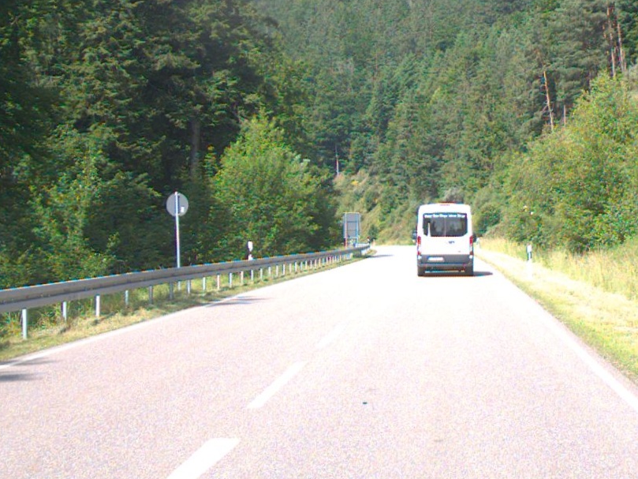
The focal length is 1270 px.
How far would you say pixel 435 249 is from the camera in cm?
4370

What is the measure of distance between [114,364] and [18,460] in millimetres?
6532

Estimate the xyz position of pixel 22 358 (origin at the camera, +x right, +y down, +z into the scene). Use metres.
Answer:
(-3.73, 1.43, 16.66)

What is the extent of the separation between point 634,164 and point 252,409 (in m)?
40.2

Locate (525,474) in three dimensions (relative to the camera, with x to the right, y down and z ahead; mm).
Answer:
(1331, 1449, 8146)

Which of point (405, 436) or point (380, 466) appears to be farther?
point (405, 436)

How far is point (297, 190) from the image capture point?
246 feet

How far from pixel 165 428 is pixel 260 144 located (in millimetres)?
66201

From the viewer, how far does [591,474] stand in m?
8.10

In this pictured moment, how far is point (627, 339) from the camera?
18.2m

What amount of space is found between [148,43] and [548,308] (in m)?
53.2

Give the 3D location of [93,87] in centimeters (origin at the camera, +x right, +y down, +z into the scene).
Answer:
(-1256, -810, 7312)

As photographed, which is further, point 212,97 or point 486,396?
point 212,97

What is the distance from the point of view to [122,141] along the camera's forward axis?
74710 millimetres

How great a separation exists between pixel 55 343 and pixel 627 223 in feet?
104

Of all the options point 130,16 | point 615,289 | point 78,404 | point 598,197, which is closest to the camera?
point 78,404

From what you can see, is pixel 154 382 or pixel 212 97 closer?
pixel 154 382

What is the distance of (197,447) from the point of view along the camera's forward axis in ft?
30.9

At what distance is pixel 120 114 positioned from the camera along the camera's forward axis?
73740 mm

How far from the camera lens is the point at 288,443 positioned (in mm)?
9560

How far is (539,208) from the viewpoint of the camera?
64342mm

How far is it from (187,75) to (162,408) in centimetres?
7022

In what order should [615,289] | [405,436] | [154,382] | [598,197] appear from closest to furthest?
[405,436]
[154,382]
[615,289]
[598,197]
